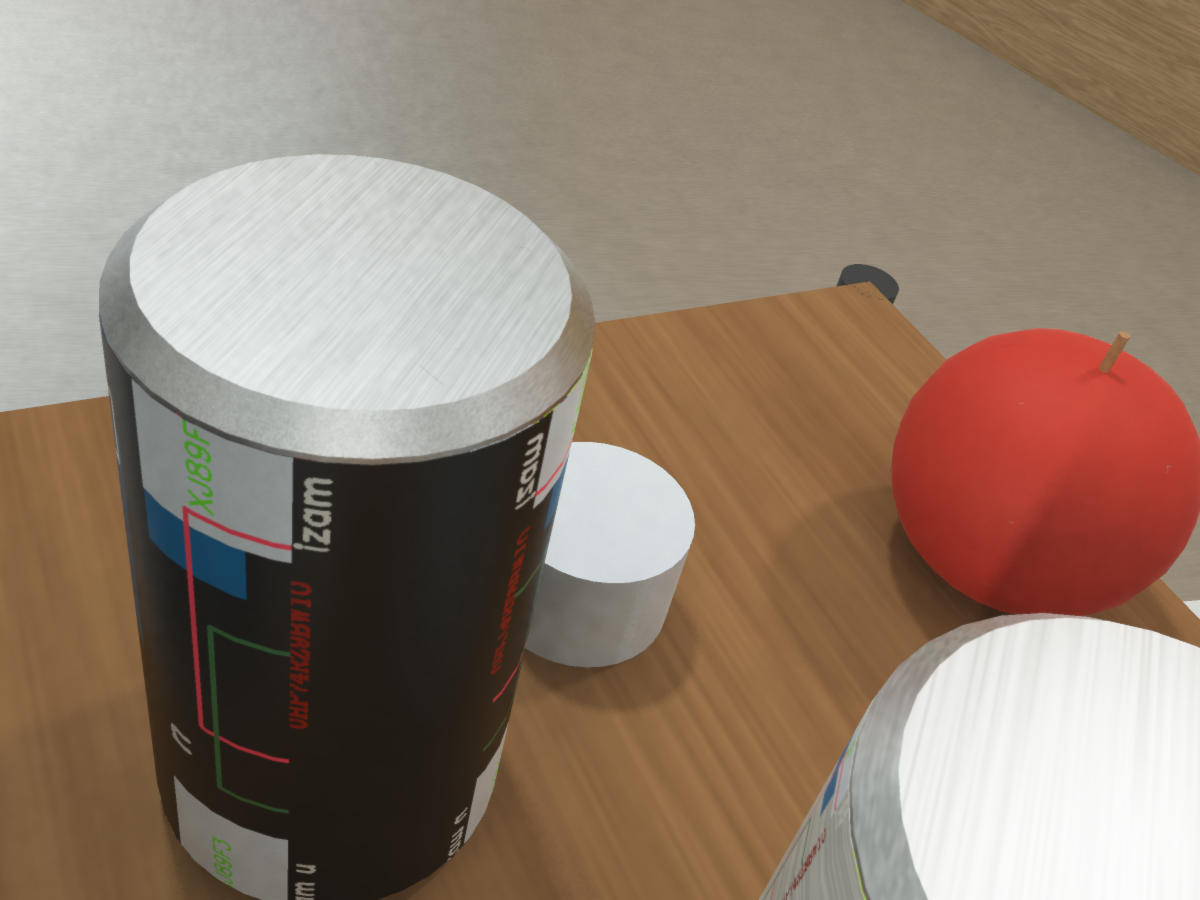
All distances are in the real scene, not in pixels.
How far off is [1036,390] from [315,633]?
0.180 meters

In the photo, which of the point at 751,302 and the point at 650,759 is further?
the point at 751,302

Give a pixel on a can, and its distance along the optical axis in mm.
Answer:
[336, 505], 146 mm

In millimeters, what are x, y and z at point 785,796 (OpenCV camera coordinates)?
(40, 74, 257)

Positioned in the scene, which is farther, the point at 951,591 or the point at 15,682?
the point at 951,591

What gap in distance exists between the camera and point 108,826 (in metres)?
0.225

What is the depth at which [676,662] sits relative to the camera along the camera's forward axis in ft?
0.911

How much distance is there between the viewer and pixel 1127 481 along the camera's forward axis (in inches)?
10.38

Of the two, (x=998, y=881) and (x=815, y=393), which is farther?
(x=815, y=393)

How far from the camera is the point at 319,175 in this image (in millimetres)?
176

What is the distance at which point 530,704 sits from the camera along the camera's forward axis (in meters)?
0.262

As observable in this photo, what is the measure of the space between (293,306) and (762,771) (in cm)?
15.8

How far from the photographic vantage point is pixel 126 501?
167 mm

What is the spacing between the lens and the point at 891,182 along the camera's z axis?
105.54 inches

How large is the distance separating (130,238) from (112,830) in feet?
0.402

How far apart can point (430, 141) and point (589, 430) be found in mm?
2230

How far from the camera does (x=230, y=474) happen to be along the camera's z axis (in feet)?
0.472

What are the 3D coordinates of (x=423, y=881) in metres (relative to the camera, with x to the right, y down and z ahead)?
(-0.034, 0.082, 0.228)
